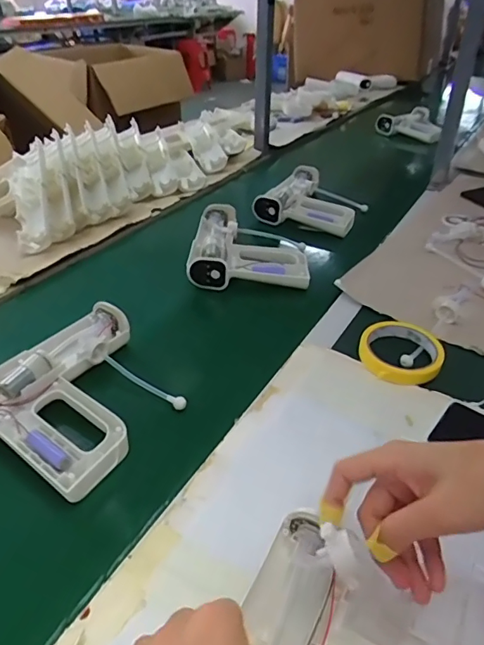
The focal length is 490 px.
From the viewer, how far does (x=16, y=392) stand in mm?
511

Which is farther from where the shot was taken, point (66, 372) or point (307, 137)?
point (307, 137)

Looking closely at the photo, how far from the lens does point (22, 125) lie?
5.614 feet

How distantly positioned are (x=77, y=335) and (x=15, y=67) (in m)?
1.413

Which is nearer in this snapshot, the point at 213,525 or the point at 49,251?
the point at 213,525

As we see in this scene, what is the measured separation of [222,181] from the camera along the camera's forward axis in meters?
1.099

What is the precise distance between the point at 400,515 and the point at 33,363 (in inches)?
15.80

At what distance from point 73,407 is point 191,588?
23.2 cm

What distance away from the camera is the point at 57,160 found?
2.847 ft

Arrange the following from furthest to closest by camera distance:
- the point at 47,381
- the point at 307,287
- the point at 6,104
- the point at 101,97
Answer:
the point at 101,97 → the point at 6,104 → the point at 307,287 → the point at 47,381

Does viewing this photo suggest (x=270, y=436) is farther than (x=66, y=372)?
No

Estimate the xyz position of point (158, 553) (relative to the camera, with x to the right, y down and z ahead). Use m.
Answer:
(-0.065, 0.179, 0.378)

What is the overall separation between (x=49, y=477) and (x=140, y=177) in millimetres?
758

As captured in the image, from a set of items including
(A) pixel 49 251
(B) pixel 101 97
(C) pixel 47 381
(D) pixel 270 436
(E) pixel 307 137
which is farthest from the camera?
(B) pixel 101 97

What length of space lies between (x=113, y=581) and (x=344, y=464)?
0.631ft

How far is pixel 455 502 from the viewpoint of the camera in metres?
0.279

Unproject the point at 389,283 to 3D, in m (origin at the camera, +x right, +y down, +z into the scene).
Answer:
(0.213, -0.056, 0.705)

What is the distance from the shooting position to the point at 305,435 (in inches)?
19.06

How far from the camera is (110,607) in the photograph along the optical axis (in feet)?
1.136

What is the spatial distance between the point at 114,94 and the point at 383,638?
2.552 metres

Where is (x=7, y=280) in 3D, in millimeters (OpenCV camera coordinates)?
(-345, -62, 718)

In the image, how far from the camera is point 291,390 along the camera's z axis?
529 millimetres

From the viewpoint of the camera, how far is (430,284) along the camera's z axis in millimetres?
705
